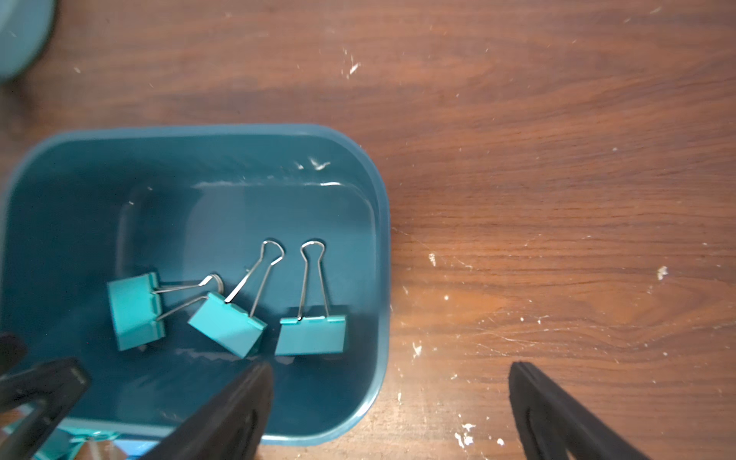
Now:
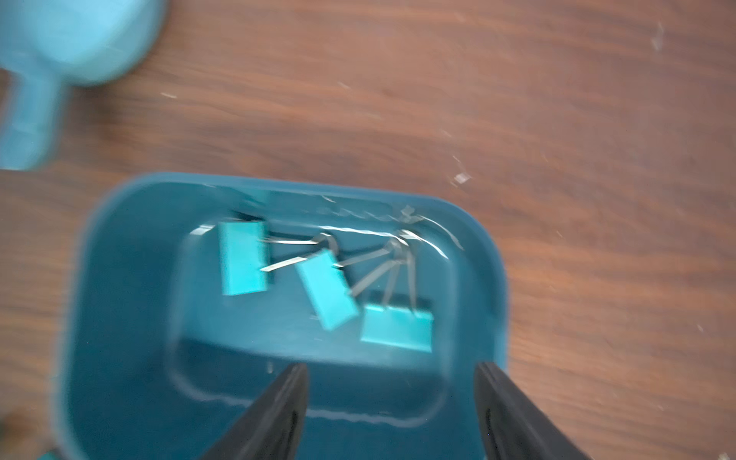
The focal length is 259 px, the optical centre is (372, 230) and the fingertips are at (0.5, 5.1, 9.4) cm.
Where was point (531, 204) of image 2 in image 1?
[425, 73]
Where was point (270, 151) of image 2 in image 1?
[174, 95]
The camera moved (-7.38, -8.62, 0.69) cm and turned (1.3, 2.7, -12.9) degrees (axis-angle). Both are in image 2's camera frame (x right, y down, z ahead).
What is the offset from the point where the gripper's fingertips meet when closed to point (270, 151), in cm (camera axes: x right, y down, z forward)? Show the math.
In image 1: (174, 95)
Lens distortion: small
Corrected for the turn = (174, 95) rotated by (-1.3, -2.7, 12.9) degrees = (193, 55)
Shift in y = 55 - 151 = -96 px
Pixels from centre = 55 - 230 = -175 px
Depth = (focal length * move down - pixels from centre * move ahead) / shift = (259 * (-8.62) - (-175) * 0.69) / (-96) = (-2232.58 - (-120.75)) / (-96) = -2111.83 / (-96) = 22.0 cm
Right of the camera ≈ -8.8 cm
Down from the camera ≈ -6.3 cm
From the fingertips = (right, down, depth) - fingertips = (-8.8, -6.3, 22.0) - (0.5, 5.1, 9.4) = (-9.3, -11.4, 12.6) cm
Between the fingers? no
